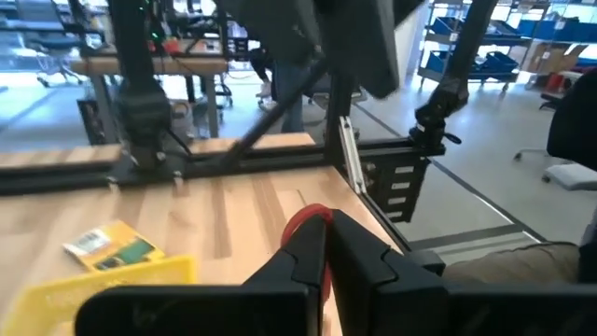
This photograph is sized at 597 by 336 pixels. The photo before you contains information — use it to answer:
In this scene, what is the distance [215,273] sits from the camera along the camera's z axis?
0.38 metres

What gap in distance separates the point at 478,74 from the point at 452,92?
15.756 ft

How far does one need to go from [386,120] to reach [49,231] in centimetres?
322.7

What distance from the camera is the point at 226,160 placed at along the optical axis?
1.908ft

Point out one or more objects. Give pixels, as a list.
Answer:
- red rubber band (312,210)

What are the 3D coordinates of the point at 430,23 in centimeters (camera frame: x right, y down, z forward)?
(181.0, -204.9, 417.3)

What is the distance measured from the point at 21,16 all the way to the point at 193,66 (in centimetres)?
311.6

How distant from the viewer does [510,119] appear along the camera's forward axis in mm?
3758

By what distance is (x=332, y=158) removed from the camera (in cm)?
63.4

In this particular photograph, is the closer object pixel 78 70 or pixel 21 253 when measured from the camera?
pixel 21 253

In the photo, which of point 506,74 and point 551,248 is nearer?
point 551,248

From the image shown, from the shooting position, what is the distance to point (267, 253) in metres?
0.41

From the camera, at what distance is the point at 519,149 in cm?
291.7

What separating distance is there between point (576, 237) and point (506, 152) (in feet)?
4.11

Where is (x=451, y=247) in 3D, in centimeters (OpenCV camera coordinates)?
(84.4, 43.1, 168.5)

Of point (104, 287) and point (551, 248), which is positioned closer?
point (104, 287)

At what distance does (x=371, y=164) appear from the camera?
66.7cm

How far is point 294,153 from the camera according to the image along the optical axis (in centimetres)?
65.1
